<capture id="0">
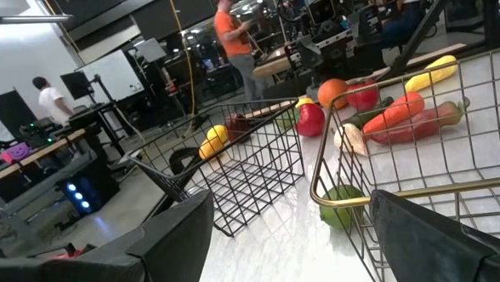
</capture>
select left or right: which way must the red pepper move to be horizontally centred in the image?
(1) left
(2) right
1
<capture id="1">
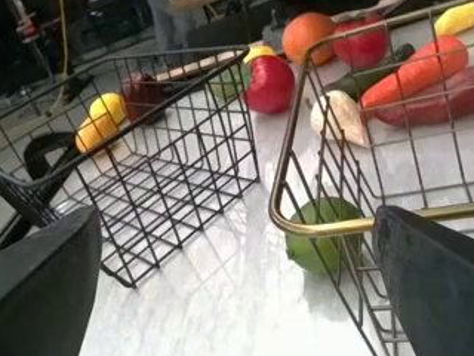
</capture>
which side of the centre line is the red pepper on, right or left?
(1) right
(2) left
1
